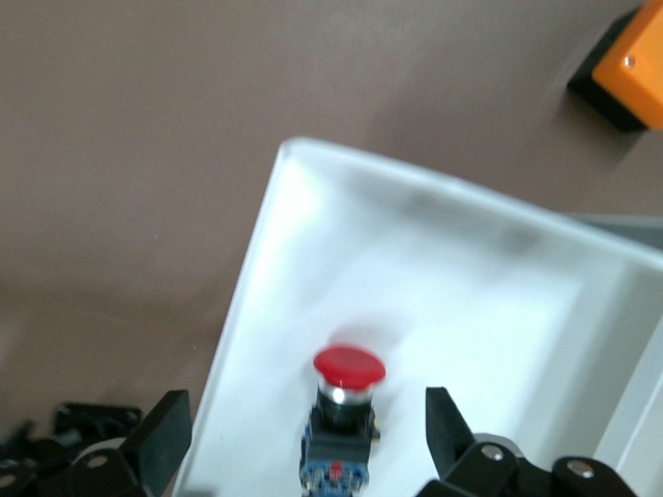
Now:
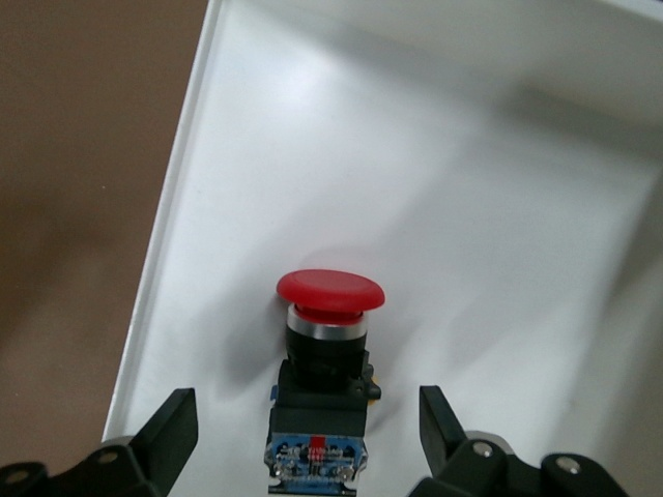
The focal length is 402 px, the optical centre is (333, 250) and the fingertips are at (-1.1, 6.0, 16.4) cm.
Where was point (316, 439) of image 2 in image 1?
[335, 464]
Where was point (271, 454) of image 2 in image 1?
[304, 472]
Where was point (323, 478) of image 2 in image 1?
[339, 489]
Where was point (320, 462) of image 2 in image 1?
[337, 479]
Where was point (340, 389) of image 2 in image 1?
[352, 432]
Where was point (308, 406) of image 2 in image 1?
[330, 442]
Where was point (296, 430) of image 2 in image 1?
[322, 457]
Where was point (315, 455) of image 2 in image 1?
[334, 474]
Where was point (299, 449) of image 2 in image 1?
[324, 470]
